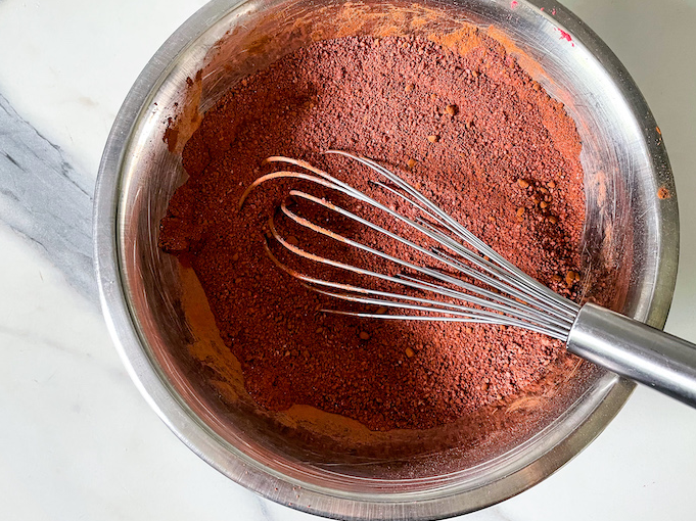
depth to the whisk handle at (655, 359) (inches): 11
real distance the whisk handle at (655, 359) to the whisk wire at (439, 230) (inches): 5
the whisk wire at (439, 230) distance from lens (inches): 14
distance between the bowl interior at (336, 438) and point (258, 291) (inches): 3
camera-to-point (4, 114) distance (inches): 15
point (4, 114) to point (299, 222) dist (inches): 6
